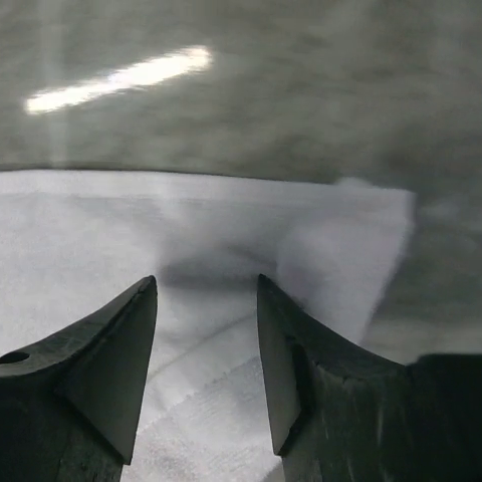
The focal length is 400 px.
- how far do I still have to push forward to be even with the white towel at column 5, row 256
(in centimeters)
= 2
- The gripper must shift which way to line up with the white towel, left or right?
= left
